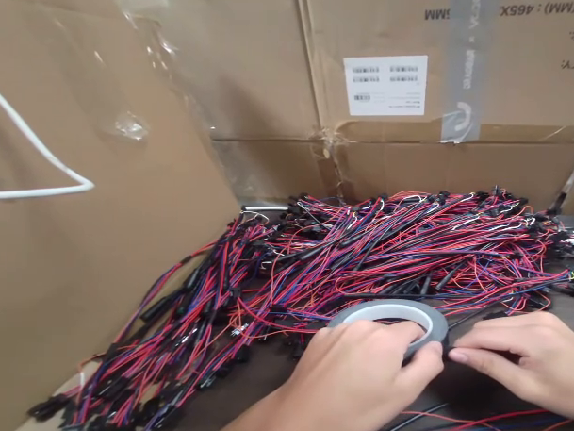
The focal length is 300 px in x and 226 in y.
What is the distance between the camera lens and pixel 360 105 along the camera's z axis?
406 mm

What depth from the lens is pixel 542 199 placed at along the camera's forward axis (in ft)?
1.241

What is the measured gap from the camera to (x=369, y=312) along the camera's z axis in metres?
0.271

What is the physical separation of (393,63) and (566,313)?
1.422 feet

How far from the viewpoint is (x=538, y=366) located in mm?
128

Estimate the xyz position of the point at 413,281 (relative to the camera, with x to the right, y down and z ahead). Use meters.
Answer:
(0.143, 0.102, 0.309)

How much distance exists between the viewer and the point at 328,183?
0.528 m

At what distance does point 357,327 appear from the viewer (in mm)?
182

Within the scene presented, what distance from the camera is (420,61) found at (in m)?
0.347

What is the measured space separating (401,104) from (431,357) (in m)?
0.386

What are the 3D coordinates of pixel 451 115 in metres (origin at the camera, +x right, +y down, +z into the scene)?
(0.209, -0.173, 0.360)

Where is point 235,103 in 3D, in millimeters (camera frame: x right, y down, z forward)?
(-59, -203, 490)

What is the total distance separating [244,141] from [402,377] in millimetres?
485

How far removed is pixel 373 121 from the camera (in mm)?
408

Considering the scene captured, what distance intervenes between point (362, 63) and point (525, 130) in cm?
23.0

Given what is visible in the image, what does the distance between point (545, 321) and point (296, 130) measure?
0.441 metres

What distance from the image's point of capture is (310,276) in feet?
1.120
